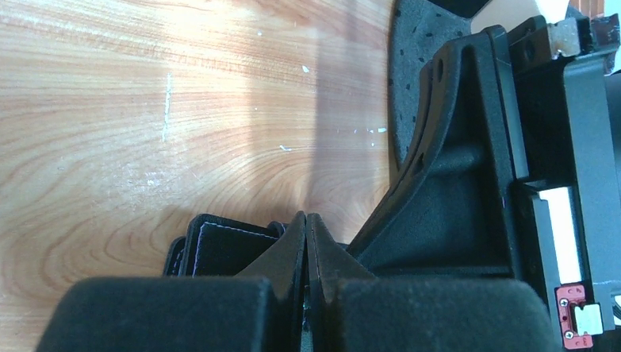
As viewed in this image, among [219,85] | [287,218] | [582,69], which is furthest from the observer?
[287,218]

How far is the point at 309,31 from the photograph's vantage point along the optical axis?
0.541 ft

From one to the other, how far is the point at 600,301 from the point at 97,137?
0.513 feet

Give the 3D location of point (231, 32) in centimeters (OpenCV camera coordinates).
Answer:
(-3.1, -5.7, 13.5)

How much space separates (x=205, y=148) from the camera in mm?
130

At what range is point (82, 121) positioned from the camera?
10.1cm

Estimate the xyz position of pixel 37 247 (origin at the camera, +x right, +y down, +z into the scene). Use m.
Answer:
(-0.077, 0.020, 0.095)

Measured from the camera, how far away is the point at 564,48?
8.5cm

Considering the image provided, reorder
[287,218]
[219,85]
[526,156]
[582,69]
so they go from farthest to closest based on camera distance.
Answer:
[287,218]
[219,85]
[526,156]
[582,69]

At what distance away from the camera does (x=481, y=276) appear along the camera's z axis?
0.117m

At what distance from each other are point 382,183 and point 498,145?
11.2 cm

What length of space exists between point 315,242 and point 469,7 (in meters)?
0.120

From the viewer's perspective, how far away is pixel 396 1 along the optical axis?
0.215 metres

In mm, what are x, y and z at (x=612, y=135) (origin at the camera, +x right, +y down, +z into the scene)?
(90, -12, 100)

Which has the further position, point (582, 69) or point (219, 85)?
point (219, 85)

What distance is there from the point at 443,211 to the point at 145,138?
0.347 ft

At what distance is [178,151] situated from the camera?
0.123 m

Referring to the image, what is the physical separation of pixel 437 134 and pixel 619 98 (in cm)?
5.4

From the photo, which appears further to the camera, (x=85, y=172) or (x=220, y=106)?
(x=220, y=106)

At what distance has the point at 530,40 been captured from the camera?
94mm

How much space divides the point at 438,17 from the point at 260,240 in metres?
0.195

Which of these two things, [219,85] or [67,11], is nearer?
[67,11]

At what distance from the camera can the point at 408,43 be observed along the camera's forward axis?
8.66 inches
